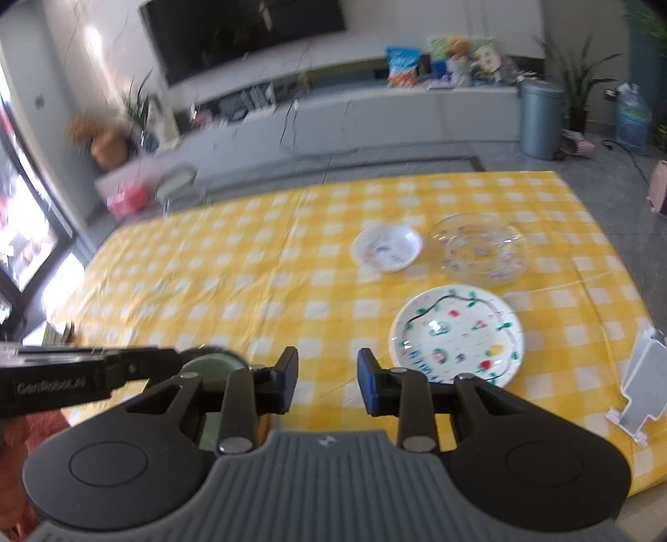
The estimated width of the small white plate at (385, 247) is 9.9 cm.
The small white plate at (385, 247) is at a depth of 44.1 cm.
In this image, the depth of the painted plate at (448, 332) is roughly 32.2 cm.
